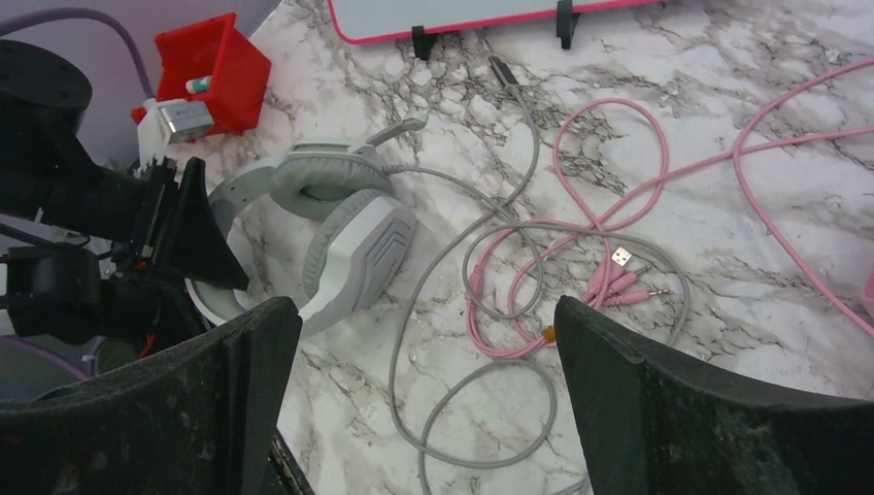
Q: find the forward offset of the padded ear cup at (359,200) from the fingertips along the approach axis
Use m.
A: around 0.194 metres
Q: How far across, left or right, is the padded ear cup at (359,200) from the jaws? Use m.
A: left by 0.062 metres
